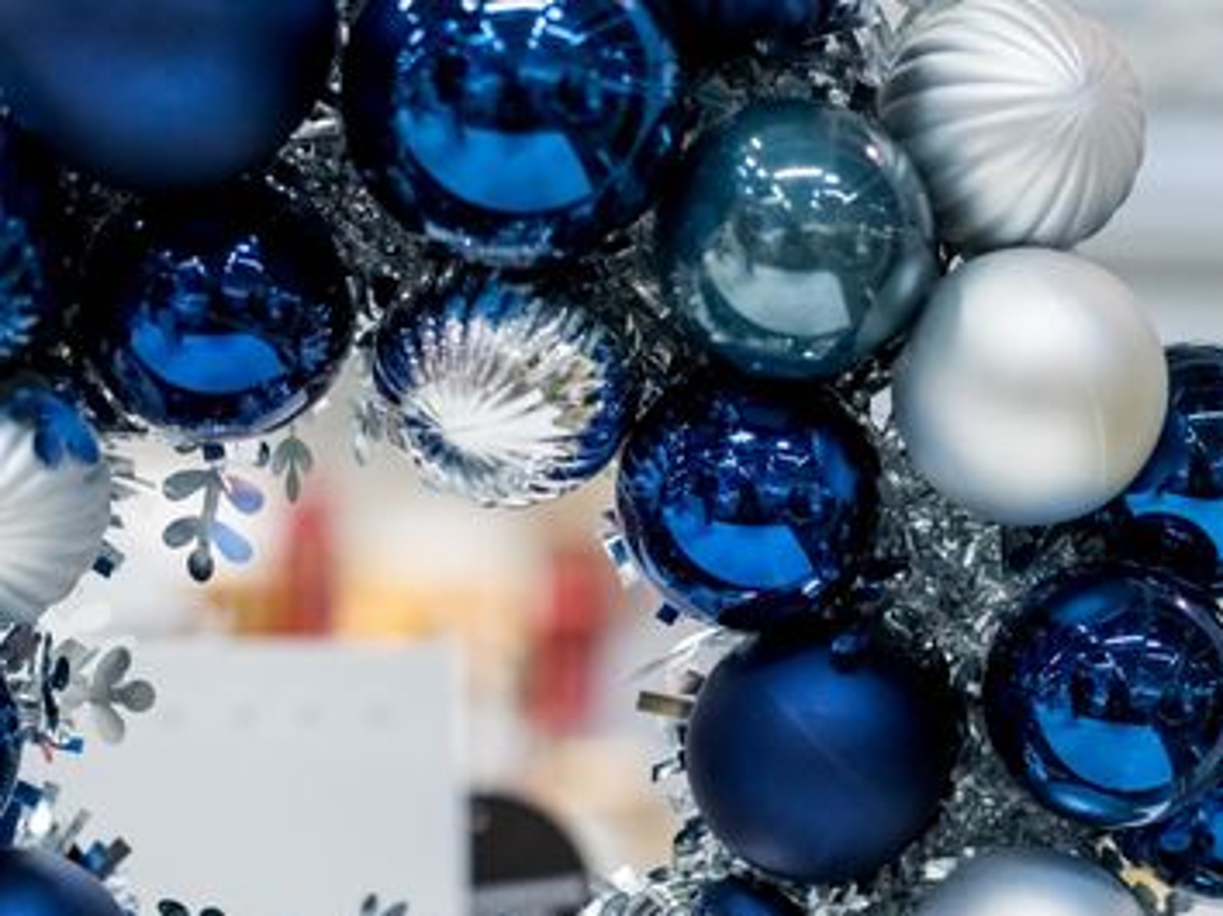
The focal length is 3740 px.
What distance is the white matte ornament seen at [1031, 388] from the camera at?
81.1 centimeters
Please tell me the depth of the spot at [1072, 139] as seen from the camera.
83.5 centimeters
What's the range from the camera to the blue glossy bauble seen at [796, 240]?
80.4 centimeters
